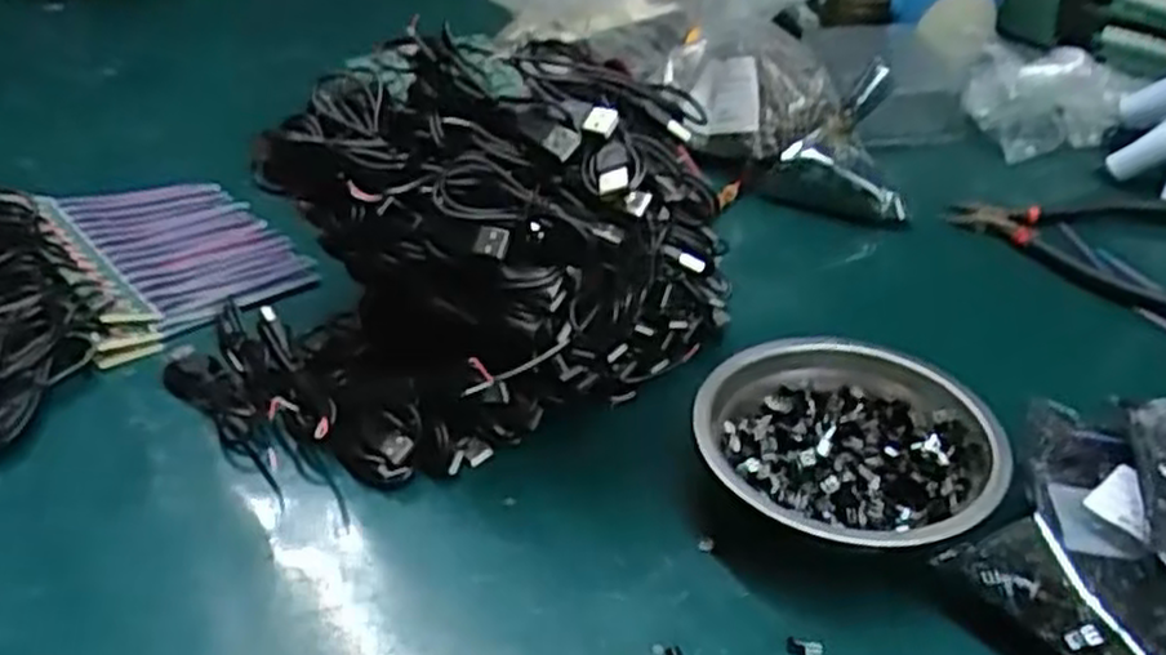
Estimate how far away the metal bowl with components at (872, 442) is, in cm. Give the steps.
Endpoints: (697, 390), (1007, 494)
Physical span ≈ 14.4 cm
Apparent span = √((1007 - 697)² + (494 - 390)²) = 327 px
Focal length ≈ 960 px
Depth = focal length · physical span / apparent span = 960 · 14.4 / 327 = 42.3 cm
